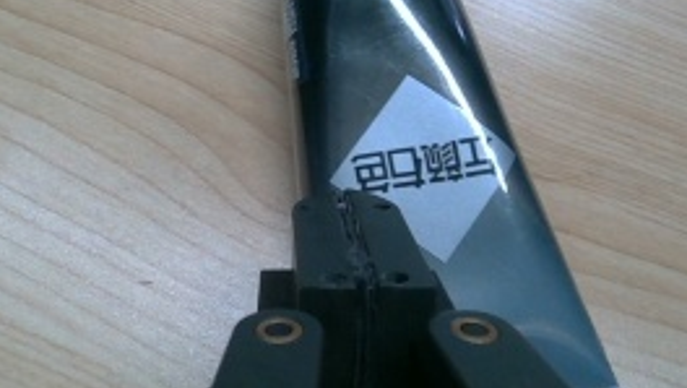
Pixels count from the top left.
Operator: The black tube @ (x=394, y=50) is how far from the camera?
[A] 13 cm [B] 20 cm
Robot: A
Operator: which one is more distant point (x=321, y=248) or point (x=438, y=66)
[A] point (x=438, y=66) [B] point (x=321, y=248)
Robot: A
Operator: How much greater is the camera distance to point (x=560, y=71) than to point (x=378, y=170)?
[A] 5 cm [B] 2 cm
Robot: A
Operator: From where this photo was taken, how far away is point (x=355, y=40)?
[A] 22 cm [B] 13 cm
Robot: B
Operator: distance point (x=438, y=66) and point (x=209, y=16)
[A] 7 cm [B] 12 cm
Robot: A
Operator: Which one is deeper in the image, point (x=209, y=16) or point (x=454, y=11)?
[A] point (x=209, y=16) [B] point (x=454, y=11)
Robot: A
